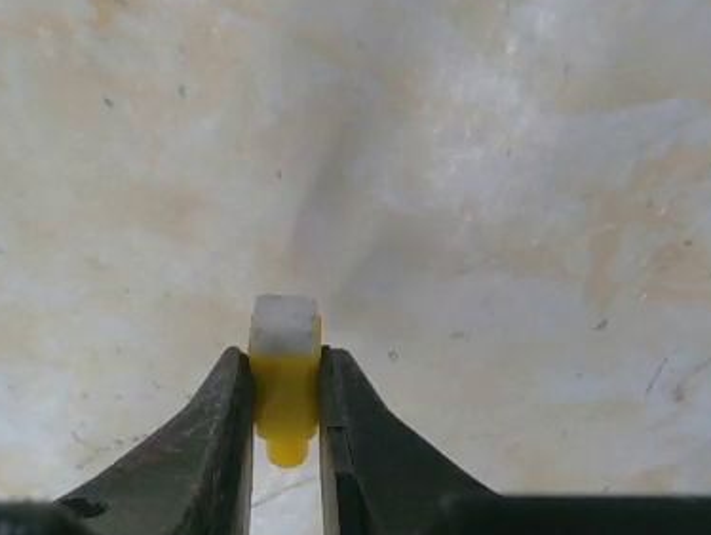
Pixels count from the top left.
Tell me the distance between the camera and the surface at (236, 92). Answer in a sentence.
Seen from the camera, the surface at (236, 92) lies at a depth of 15.7 centimeters.

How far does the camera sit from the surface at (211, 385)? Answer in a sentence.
The surface at (211, 385) appears at a camera distance of 11.5 centimeters.

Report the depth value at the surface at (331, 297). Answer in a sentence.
The distance from the camera to the surface at (331, 297) comes out to 18.0 centimeters.

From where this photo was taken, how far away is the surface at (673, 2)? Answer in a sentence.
The surface at (673, 2) appears at a camera distance of 14.9 centimeters.

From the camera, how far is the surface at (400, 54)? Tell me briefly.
The surface at (400, 54) is at a depth of 15.3 centimeters.

